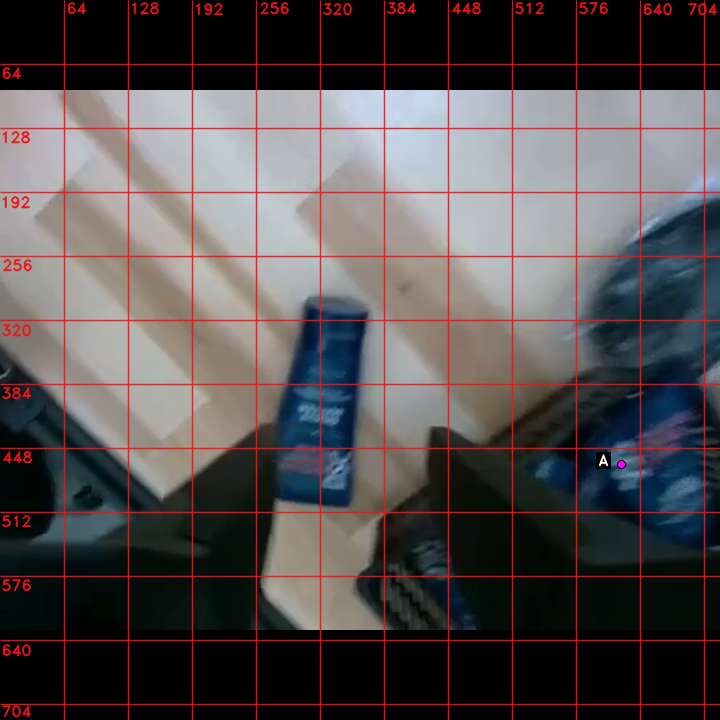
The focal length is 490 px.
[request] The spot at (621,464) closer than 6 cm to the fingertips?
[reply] No.
